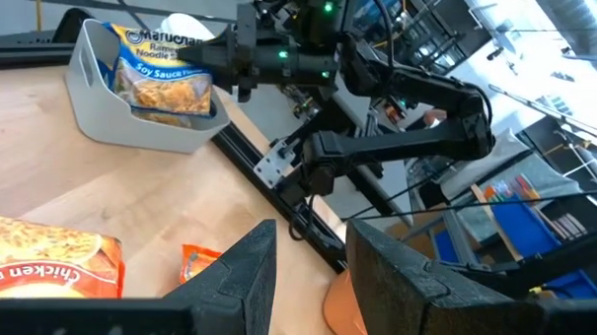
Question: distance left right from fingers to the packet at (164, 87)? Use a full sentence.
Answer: The side-to-side move that centers the gripper on the packet at (164, 87) is 0.163 metres left.

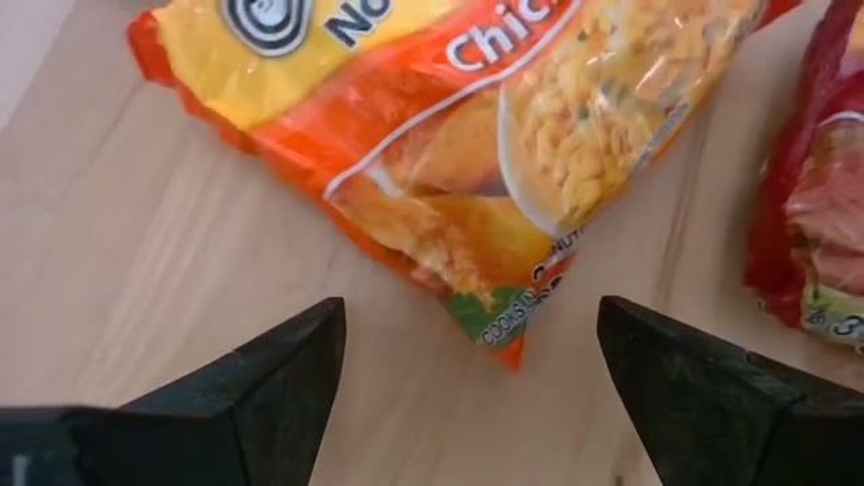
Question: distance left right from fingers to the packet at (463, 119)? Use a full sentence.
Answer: The side-to-side move that centers the gripper on the packet at (463, 119) is 0.004 metres left.

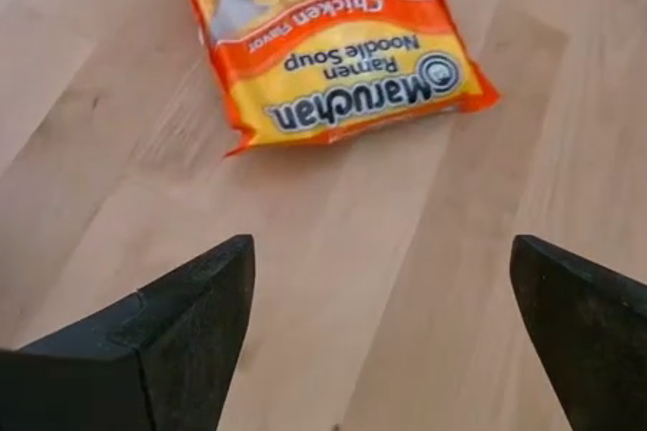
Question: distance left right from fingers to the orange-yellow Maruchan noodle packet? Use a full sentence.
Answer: The side-to-side move that centers the gripper on the orange-yellow Maruchan noodle packet is 0.016 metres left.

